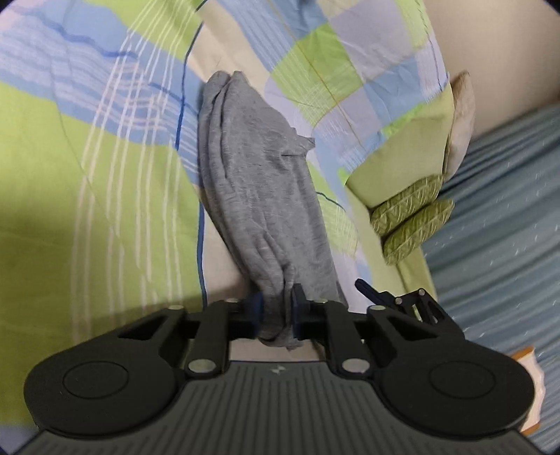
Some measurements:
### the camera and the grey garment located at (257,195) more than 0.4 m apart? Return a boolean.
False

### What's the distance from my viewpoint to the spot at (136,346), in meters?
0.061 m

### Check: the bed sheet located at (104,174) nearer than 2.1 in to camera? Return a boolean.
False

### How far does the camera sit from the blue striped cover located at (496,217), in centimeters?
122.0 cm

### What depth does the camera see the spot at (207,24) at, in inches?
9.1 in

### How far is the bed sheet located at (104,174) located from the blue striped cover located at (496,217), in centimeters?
181.4 cm

